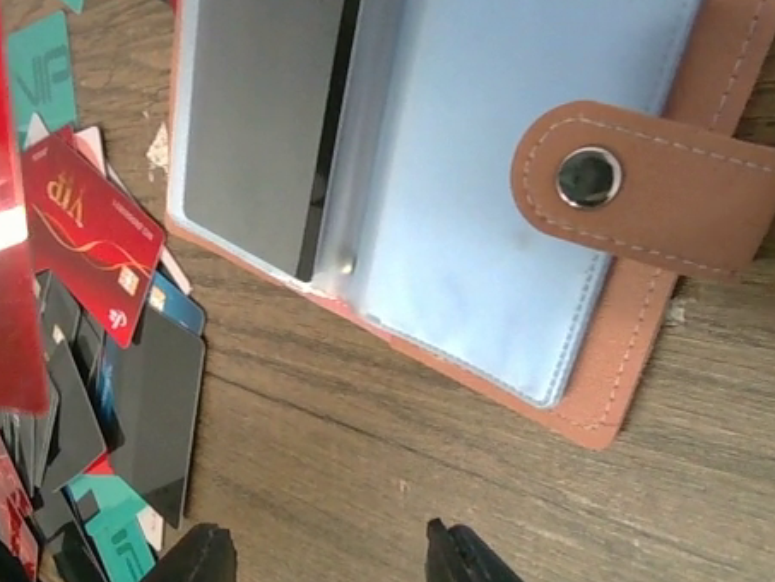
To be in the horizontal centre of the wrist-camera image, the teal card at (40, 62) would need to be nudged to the right.
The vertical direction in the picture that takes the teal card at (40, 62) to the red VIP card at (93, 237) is down.
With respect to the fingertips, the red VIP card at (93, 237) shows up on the left side of the frame.
